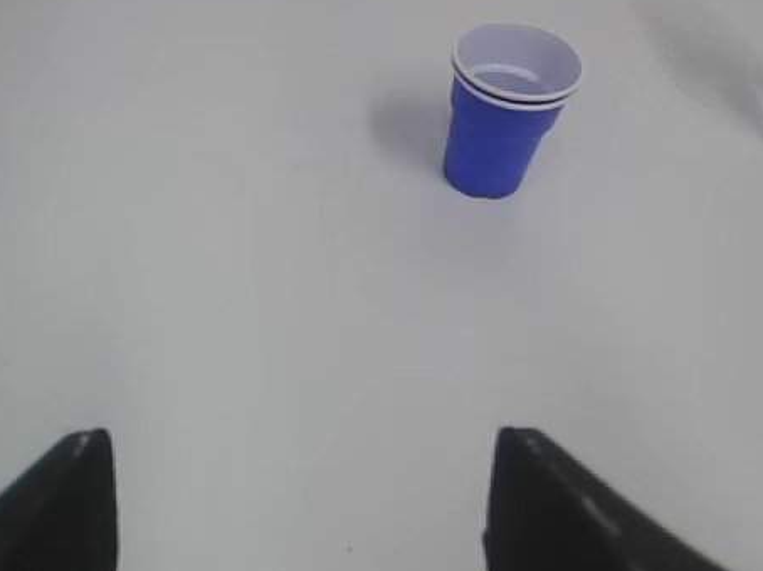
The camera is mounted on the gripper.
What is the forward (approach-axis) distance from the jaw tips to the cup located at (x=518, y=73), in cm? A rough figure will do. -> Still 42 cm.
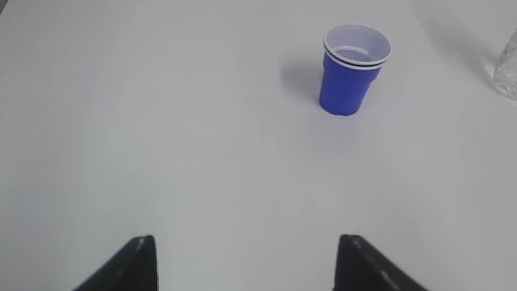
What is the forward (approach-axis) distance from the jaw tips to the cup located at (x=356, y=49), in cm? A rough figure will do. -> Still 42 cm.
